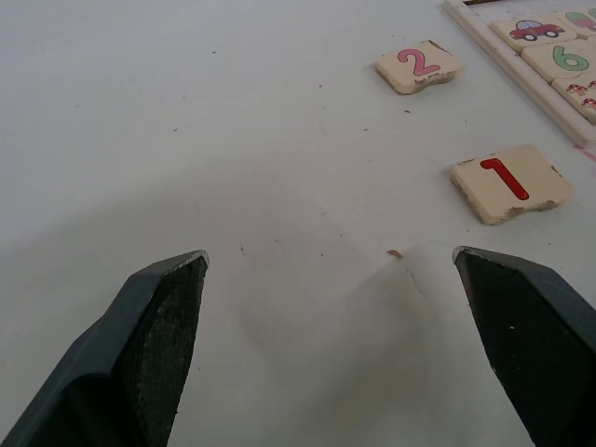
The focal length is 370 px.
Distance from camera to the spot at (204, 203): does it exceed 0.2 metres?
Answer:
nope
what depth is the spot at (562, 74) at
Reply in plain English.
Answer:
The spot at (562, 74) sits 0.167 metres from the camera.
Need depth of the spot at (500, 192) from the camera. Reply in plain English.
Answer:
The distance between the lens and the spot at (500, 192) is 0.131 metres.
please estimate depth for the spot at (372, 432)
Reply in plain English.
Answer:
The z-distance from the camera to the spot at (372, 432) is 0.091 metres.
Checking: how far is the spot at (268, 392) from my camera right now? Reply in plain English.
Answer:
Looking through the camera, the spot at (268, 392) is about 0.097 metres away.
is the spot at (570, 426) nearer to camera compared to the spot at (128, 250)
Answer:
yep
